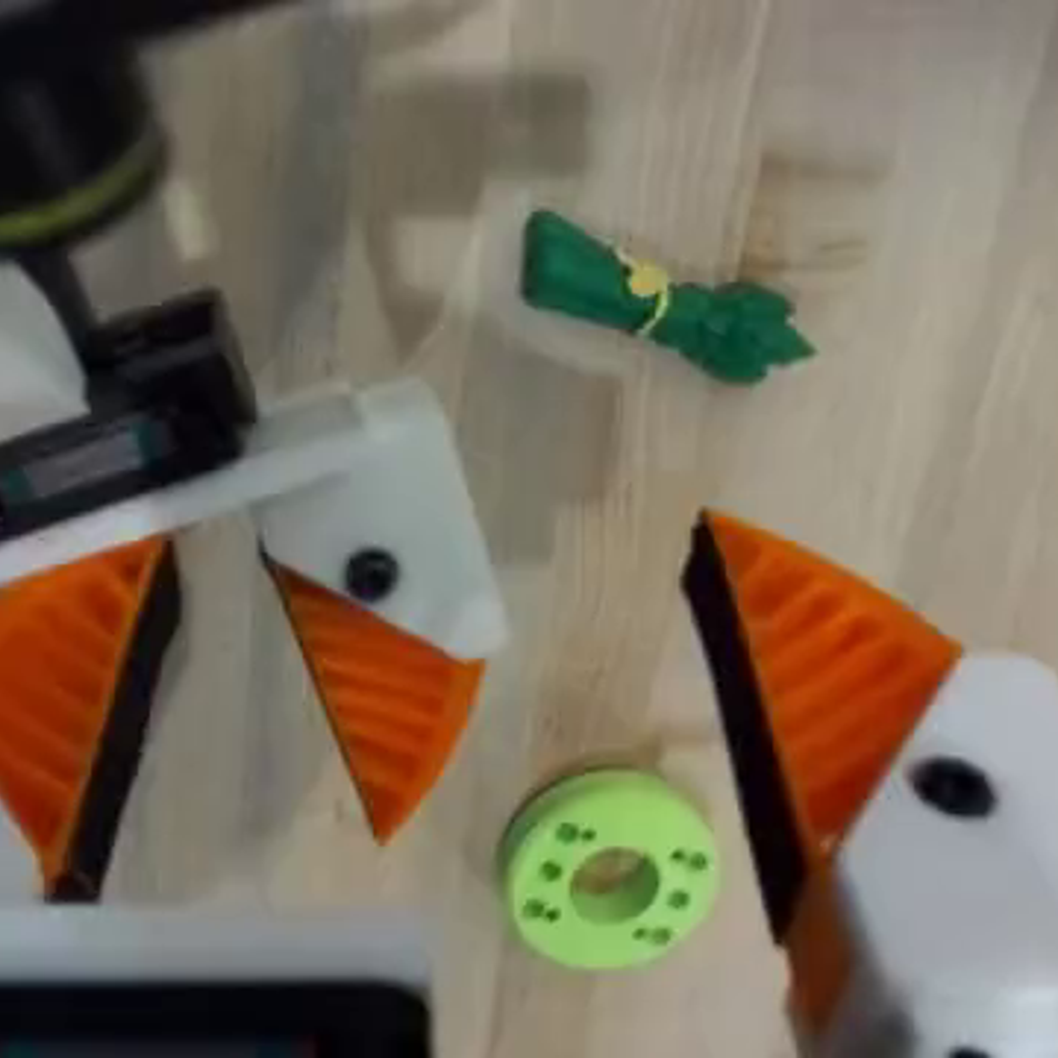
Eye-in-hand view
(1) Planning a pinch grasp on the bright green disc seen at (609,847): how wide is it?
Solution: 8.7 centimeters
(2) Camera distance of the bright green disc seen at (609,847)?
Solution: 45.2 centimeters
